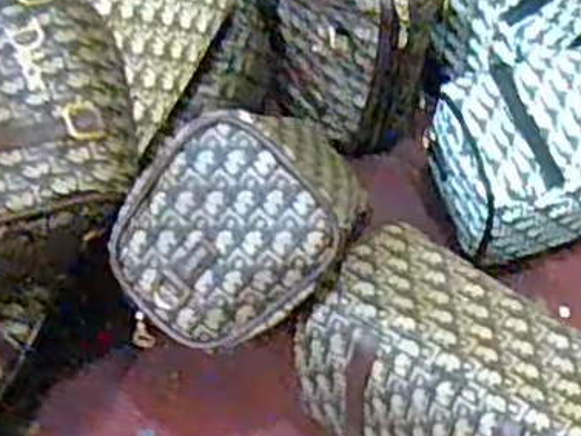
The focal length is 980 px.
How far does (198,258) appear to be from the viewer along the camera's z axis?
624 millimetres

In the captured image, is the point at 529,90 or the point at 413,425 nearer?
the point at 413,425

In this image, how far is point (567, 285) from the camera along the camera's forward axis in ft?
2.686

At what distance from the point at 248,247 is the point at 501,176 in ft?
0.784

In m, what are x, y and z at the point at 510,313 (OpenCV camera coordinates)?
(0.143, 0.062, 0.625)

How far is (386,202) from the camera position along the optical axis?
907 millimetres

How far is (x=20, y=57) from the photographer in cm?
66.9

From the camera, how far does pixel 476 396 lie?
1.901 ft

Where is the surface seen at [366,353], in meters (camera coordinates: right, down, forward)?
(0.049, 0.088, 0.631)

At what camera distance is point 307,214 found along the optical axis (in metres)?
0.599

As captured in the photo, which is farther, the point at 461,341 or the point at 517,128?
the point at 517,128

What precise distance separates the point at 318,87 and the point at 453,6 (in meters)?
0.143

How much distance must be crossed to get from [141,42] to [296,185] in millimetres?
238

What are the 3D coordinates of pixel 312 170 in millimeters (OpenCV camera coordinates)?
(14, -30, 626)

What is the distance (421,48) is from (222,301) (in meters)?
0.351

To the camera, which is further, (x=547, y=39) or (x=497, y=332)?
(x=547, y=39)

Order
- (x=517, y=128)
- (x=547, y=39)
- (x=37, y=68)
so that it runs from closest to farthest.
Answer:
(x=37, y=68)
(x=517, y=128)
(x=547, y=39)

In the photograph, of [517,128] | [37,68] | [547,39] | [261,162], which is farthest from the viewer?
[547,39]

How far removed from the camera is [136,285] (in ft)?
2.097

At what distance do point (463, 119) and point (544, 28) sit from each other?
6.49 inches

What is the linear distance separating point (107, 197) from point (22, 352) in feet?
0.449

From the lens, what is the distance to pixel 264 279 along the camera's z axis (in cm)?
61.1

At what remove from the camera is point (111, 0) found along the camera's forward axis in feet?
2.509
